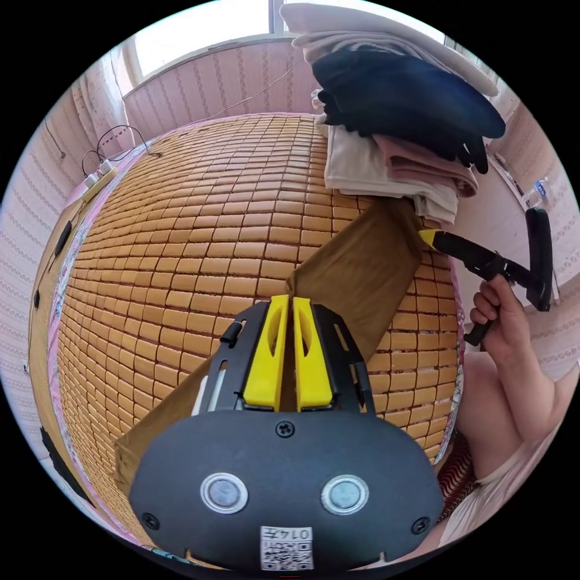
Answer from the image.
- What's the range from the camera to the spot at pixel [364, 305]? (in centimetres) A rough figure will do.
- approx. 15 cm
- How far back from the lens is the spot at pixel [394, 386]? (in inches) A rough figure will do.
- approx. 5 in
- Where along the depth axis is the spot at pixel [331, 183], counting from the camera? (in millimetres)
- approx. 176 mm
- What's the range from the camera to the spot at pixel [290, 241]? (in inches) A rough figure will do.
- approx. 7 in
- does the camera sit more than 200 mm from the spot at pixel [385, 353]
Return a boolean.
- false
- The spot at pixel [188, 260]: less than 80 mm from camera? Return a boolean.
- false
